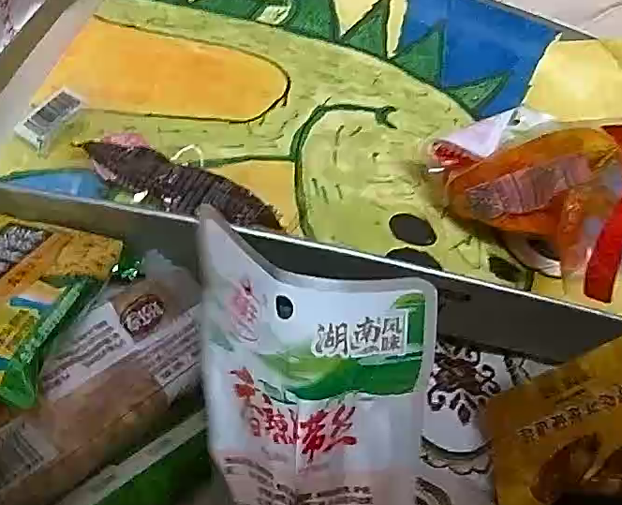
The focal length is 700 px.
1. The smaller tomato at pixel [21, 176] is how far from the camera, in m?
Not in frame.
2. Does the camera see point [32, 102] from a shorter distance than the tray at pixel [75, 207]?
No.
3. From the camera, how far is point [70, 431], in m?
~0.162 m.
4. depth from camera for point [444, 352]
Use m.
~0.256 m.
